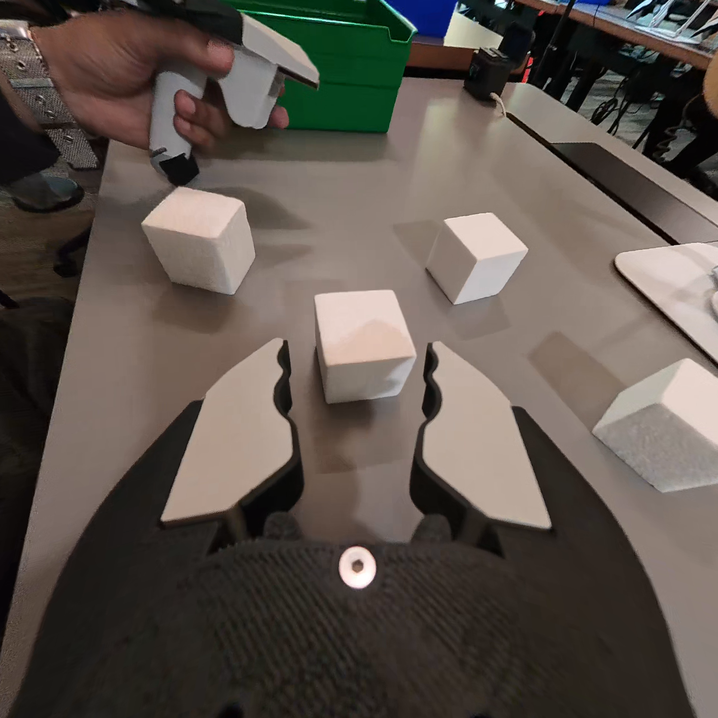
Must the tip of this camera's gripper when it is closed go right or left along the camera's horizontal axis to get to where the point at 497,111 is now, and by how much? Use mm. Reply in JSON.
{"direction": "right", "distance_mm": 244}

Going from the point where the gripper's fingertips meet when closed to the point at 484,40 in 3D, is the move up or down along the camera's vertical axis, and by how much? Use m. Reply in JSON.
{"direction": "up", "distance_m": 0.674}

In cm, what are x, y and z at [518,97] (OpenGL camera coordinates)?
(30.9, 50.5, -58.2)

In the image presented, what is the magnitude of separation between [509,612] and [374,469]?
0.425 ft

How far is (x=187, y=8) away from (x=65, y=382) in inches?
9.28

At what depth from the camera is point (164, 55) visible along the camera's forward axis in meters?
0.21

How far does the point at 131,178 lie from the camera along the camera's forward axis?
0.30 metres

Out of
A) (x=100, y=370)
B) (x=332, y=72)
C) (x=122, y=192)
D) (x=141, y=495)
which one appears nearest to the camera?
(x=141, y=495)

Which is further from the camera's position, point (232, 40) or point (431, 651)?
point (232, 40)

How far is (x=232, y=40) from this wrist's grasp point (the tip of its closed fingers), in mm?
226

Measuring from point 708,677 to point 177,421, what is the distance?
9.94 inches

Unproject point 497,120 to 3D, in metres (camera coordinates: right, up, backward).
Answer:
(0.231, 0.400, -0.504)

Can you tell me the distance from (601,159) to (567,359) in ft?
1.43

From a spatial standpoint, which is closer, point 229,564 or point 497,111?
point 229,564

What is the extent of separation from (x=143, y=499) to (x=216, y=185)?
1.096 feet

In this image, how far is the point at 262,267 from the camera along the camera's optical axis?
251 millimetres

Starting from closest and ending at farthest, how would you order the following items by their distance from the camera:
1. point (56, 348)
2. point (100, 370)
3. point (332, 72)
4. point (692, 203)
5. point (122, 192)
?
point (100, 370), point (56, 348), point (122, 192), point (332, 72), point (692, 203)

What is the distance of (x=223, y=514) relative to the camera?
2.44 inches

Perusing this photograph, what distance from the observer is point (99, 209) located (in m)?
0.27

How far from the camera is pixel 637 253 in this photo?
32.2cm

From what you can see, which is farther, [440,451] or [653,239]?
[653,239]

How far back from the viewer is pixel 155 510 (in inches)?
2.44

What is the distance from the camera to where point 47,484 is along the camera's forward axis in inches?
5.89

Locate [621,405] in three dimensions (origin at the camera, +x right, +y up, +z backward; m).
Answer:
(0.171, -0.031, -0.197)

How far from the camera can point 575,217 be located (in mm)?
357

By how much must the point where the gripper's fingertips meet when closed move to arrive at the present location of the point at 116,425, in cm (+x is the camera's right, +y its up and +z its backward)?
(-13.6, -4.4, -2.3)

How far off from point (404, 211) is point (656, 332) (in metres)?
0.26
